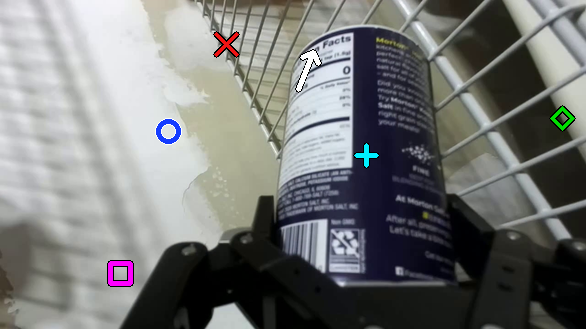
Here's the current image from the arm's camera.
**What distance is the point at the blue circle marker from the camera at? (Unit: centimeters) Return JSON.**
{"value_cm": 40.5}

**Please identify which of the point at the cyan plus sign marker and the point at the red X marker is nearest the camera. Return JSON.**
{"value": "point at the cyan plus sign marker"}

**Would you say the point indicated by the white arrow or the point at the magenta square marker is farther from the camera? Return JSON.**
{"value": "point at the magenta square marker"}

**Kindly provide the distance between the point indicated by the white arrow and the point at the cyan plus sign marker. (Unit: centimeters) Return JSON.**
{"value_cm": 6.7}

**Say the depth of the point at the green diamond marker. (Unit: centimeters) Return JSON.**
{"value_cm": 29.5}

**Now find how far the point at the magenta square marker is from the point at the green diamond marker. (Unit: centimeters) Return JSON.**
{"value_cm": 43.4}

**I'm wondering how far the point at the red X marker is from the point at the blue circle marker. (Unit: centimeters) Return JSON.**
{"value_cm": 13.9}

